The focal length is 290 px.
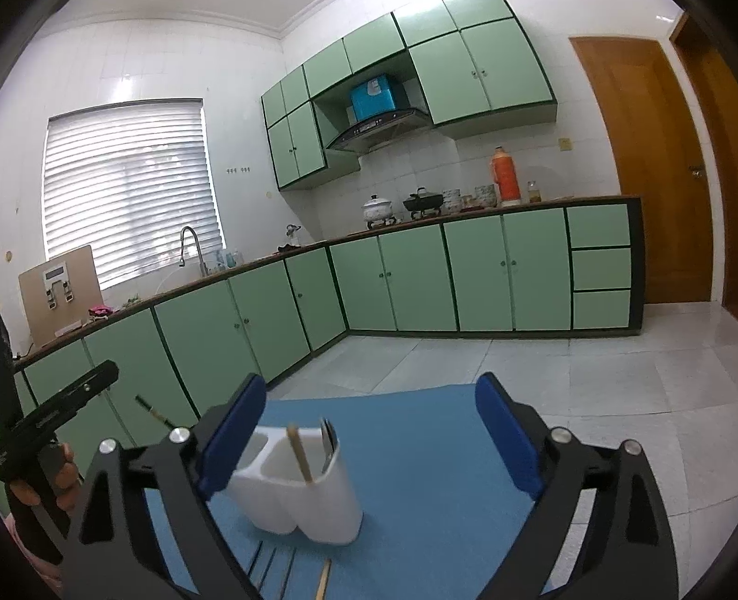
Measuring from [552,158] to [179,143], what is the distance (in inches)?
108.18

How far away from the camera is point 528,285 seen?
1.428 m

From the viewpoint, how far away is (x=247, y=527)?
10.09 inches

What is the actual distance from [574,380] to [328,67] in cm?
262.6

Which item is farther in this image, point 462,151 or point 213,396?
point 462,151

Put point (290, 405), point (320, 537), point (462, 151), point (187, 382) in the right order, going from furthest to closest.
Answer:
point (462, 151)
point (187, 382)
point (290, 405)
point (320, 537)

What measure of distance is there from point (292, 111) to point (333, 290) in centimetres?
161.0

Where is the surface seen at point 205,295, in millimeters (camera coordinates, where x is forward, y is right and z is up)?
(1397, -896, 24)

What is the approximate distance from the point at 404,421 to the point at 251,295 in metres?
1.443

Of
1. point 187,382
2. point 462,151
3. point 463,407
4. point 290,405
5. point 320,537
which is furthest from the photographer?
point 462,151

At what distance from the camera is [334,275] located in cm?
223.8

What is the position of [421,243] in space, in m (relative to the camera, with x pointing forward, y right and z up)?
(1.740, 0.324, 0.348)

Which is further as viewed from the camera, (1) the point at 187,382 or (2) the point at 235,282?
(2) the point at 235,282

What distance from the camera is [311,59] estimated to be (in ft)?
5.703

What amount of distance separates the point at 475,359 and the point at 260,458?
1.459 meters

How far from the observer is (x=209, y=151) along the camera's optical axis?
1863mm

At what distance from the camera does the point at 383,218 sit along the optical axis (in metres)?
2.088

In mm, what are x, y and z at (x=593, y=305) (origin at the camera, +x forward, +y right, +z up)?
(1225, 1232, -29)

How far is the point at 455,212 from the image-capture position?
1.640 metres

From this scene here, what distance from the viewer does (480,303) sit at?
164.0cm

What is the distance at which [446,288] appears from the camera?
174.4cm

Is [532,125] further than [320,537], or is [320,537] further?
[532,125]

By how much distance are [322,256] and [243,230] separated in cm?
72.3
